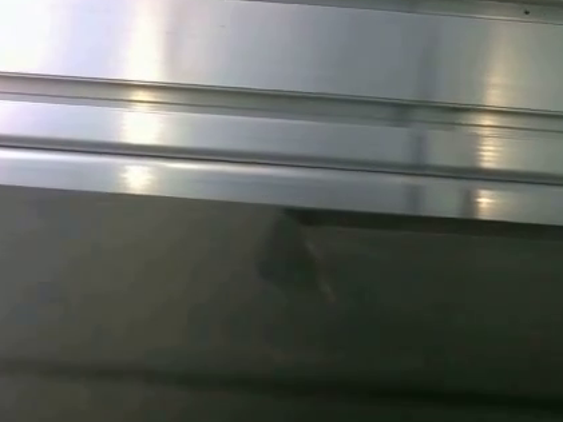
The range from the camera to the surface at x=437, y=20 is 195 millimeters.
The actual distance between the surface at x=522, y=18 and the surface at x=298, y=63 is close to 85 millimeters.
In the real scene, the surface at x=117, y=43 and the surface at x=141, y=95 are separated by 21 millimeters, point to point.
The distance of the surface at x=258, y=55 from the surface at x=186, y=78 is about 29 millimeters.
Seen from the camera, the surface at x=298, y=63 lies at a depth of 200 millimeters.
The surface at x=186, y=78 sits 202 millimeters from the camera.
The distance from the camera to the surface at x=522, y=18 is 193 millimeters.
Seen from the camera, the surface at x=141, y=95 lies at a depth of 208 millimeters.
